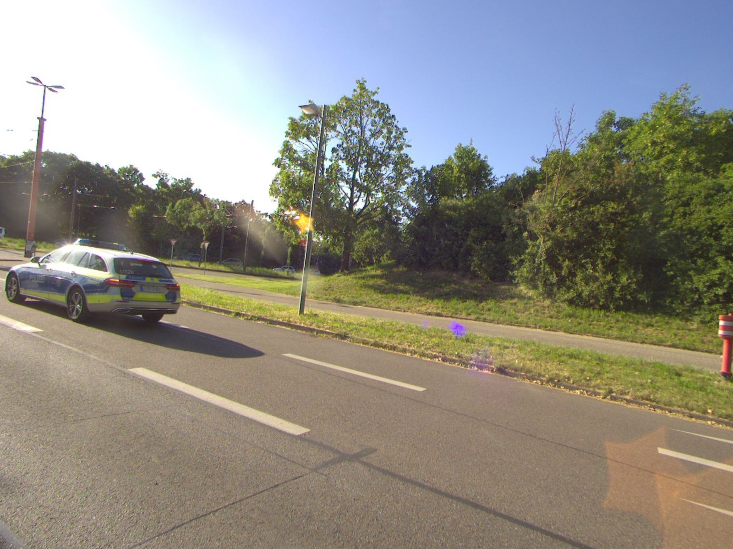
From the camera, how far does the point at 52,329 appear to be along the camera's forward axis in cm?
811

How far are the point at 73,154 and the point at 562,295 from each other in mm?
80950

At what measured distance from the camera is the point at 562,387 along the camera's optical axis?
8455 millimetres

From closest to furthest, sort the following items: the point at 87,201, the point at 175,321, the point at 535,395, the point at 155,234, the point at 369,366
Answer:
the point at 535,395
the point at 369,366
the point at 175,321
the point at 87,201
the point at 155,234

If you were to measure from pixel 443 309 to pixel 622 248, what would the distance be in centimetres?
716

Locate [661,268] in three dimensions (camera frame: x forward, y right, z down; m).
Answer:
(17.14, 11.12, -0.22)

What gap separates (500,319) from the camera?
54.4 feet

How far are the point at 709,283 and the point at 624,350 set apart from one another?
17.0ft

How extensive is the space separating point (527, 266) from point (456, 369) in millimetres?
11319

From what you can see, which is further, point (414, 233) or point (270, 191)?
point (270, 191)

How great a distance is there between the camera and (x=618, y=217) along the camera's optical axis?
1824 cm

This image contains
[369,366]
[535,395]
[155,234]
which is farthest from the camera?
[155,234]

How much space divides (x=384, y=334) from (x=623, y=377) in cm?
537

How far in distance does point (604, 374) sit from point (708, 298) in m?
8.89

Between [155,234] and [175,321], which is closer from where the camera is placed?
[175,321]

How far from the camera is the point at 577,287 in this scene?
17.7 meters

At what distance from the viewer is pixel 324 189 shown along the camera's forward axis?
24.7 metres

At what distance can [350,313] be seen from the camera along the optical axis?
1637 cm

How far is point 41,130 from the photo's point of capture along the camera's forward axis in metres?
33.9

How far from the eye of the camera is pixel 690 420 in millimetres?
7212

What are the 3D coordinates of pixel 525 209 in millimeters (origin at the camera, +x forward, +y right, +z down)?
(19623, 6860, -2705)

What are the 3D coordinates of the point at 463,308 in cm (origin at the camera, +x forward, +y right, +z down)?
(1824, 392, 133)
